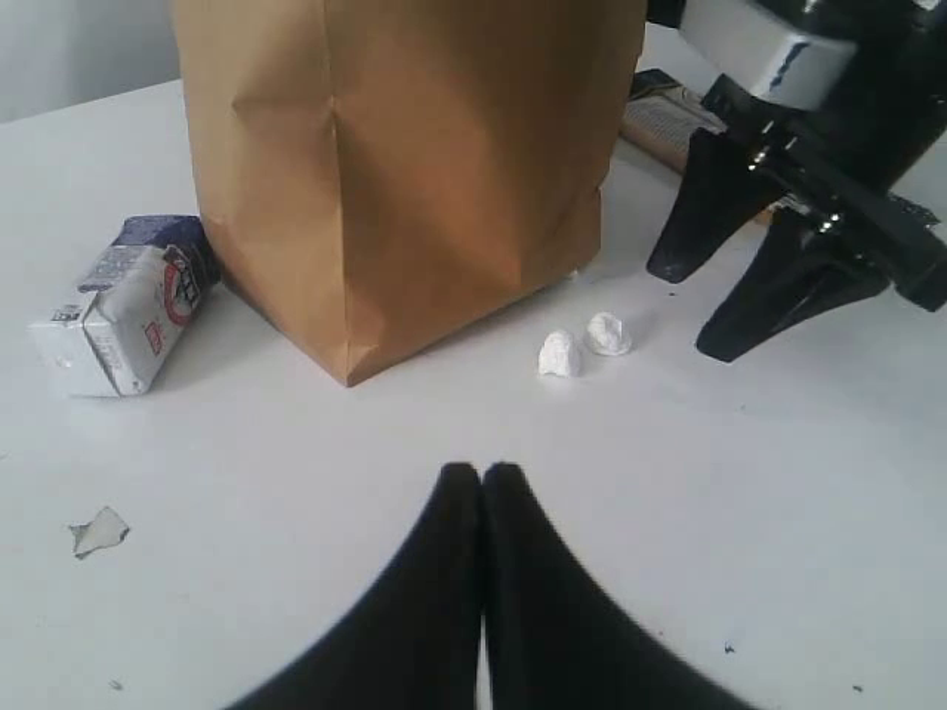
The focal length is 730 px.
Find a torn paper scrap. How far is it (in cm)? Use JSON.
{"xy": [96, 530], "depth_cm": 30.1}
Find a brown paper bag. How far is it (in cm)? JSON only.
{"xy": [401, 164], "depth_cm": 31.4}
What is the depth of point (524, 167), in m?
0.35
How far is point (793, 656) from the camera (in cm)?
25.8
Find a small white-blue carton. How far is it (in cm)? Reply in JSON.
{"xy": [125, 305], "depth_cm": 34.4}
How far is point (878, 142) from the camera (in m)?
0.26
